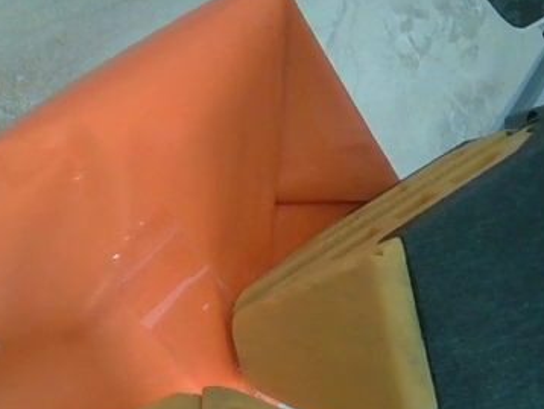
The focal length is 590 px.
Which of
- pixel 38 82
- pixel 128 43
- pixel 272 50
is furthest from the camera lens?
pixel 128 43

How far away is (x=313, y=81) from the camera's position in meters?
0.140

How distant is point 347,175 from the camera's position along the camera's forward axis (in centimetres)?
14.4

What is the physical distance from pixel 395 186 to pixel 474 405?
0.207 ft

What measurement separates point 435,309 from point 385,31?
36.7cm

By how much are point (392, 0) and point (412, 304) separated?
388mm

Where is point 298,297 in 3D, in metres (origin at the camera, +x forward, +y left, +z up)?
(0.101, -0.004, -0.016)

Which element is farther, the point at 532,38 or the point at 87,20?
the point at 532,38

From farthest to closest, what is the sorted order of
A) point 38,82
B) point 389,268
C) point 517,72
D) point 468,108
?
point 517,72 > point 468,108 > point 38,82 > point 389,268

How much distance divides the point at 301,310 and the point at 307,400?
0.058 ft

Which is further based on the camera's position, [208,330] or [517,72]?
[517,72]

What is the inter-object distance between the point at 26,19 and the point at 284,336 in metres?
0.204

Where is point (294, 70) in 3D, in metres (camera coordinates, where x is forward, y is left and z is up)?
(0.139, -0.005, 0.031)

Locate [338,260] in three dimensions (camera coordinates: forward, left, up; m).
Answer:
(0.099, -0.010, -0.009)

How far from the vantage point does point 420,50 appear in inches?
17.87

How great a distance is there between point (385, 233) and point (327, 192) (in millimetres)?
48

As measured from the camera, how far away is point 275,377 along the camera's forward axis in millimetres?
112

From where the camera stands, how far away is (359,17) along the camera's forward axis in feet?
1.337

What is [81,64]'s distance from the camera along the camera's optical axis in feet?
0.856

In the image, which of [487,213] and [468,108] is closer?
[487,213]

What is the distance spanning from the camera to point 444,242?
0.089 m

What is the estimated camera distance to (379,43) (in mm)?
420

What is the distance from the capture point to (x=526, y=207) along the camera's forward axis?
9.0cm
